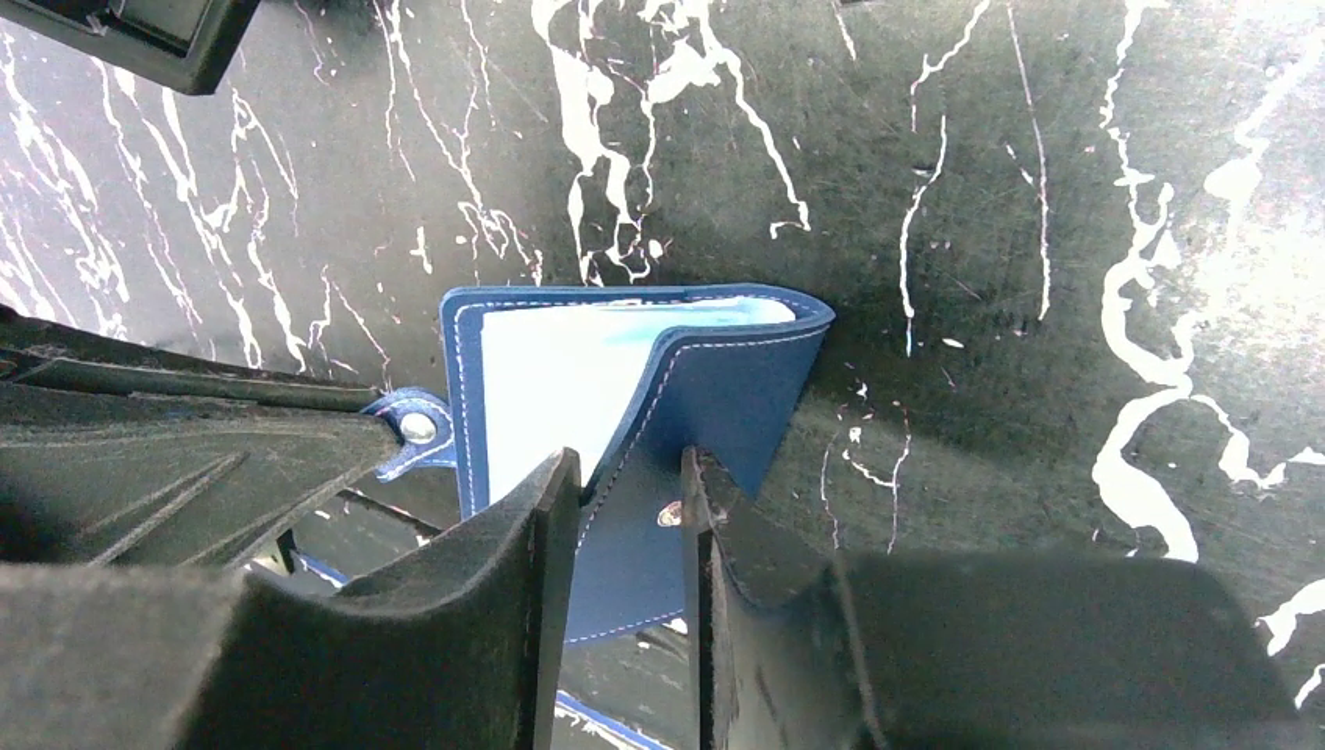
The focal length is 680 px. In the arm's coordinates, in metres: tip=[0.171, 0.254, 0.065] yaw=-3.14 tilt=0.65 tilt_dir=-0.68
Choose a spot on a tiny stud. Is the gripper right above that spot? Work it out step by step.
Tiny stud: pixel (669, 510)
Spot straight below the gripper: (627, 462)
Error right in the image: about 0.006 m
Error up in the image: about -0.016 m
Image right, in the arm's axes = (cos(yaw), sin(yaw)) = (cos(-3.14), sin(-3.14)) = (-1.000, -0.002)
Image up, in the arm's axes = (-sin(yaw), cos(yaw)) = (0.002, -1.000)
Move = error right * image right + error up * image up = 0.006 * (-1.000, -0.002) + (-0.016) * (0.002, -1.000) = (-0.006, 0.016) m
New position = tip + move = (0.171, 0.254) + (-0.006, 0.016) = (0.165, 0.270) m
Length of the move = sqrt((-0.006)^2 + 0.016^2) = 0.017 m
Lined up (within 0.02 m)? 0.017 < 0.02, so yes
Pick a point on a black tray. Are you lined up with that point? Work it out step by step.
Black tray: pixel (158, 32)
Spot straight below the gripper: (627, 462)
Error right in the image: about -0.157 m
Error up in the image: about 0.084 m
Image right, in the arm's axes = (cos(yaw), sin(yaw)) = (cos(-3.14), sin(-3.14)) = (-1.000, -0.002)
Image up, in the arm's axes = (-sin(yaw), cos(yaw)) = (0.002, -1.000)
Move = error right * image right + error up * image up = -0.157 * (-1.000, -0.002) + 0.084 * (0.002, -1.000) = (0.157, -0.084) m
New position = tip + move = (0.171, 0.254) + (0.157, -0.084) = (0.328, 0.170) m
Length of the move = sqrt(0.157^2 + (-0.084)^2) = 0.178 m
Lined up (within 0.02 m)? 0.178 >= 0.02, so no
